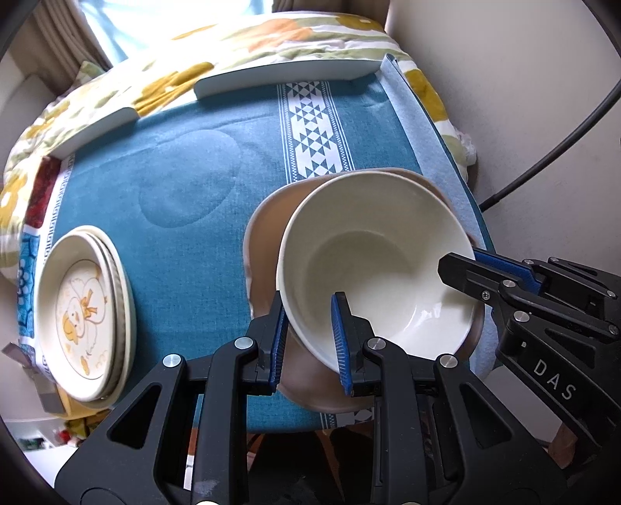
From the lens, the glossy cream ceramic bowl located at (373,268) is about 13.3 centimetres away.
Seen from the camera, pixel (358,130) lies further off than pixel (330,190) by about 11.7 centimetres.
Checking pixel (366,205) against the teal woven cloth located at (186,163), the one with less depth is pixel (366,205).
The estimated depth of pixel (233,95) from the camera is 24.3 centimetres.
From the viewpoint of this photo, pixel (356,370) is 6.6 centimetres away.
